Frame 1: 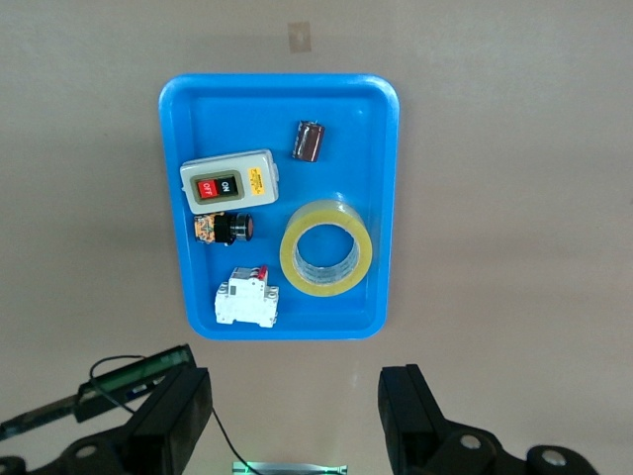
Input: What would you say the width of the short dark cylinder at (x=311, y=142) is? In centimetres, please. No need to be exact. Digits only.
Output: 3
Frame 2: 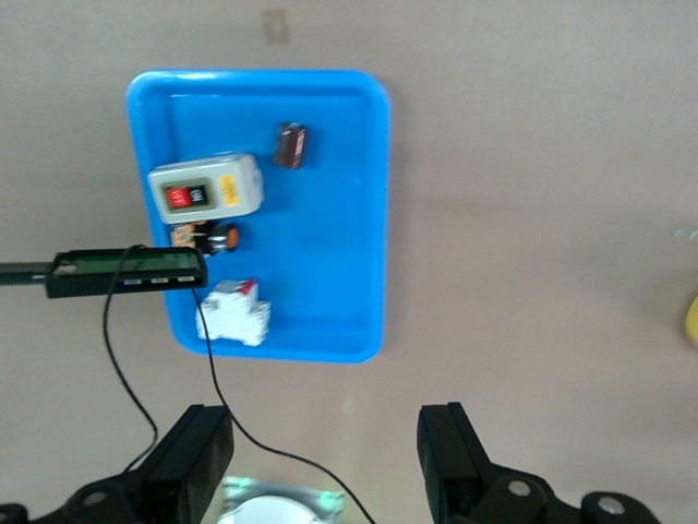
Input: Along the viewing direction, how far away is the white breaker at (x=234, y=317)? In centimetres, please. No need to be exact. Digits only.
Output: 50
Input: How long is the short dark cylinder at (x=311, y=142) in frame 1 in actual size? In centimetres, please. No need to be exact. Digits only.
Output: 4
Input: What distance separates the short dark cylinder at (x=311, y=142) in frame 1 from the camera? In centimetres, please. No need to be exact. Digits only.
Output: 43
